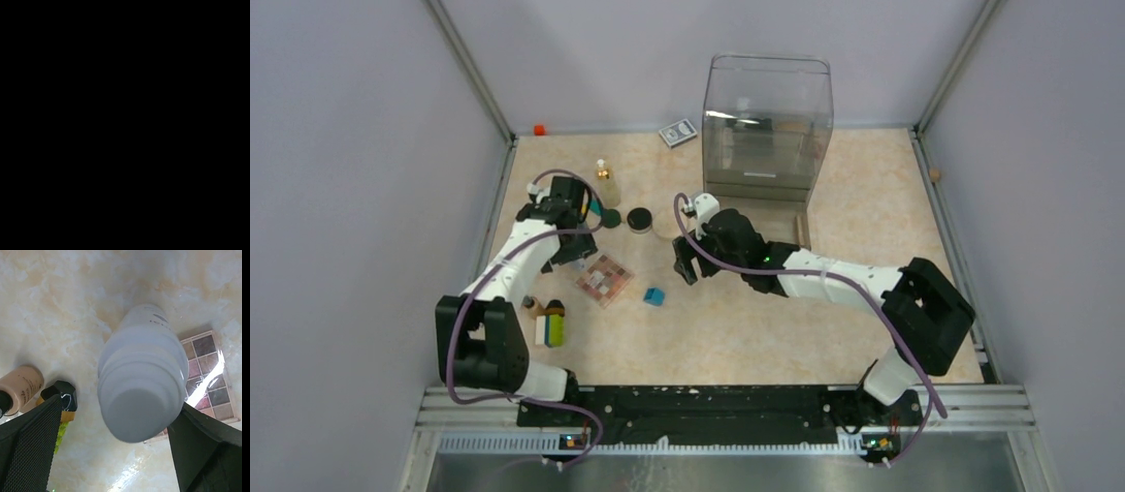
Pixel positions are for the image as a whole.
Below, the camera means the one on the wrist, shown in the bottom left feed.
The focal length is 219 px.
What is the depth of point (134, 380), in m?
0.070
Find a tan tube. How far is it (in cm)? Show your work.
Position in the image: (14, 388)
Opposite edges: (5, 375), (29, 401)
Size in the image = sqrt((29 - 5)^2 + (401 - 375)^2) = 35 px
Real size ≈ 3.5 cm
Depth = focal length * real size / size in the image = 219 * 3.5 / 35 = 21.9 cm
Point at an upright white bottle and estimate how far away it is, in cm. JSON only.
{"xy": [143, 376], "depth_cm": 7.0}
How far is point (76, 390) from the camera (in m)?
0.251
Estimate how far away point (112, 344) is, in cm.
9.7
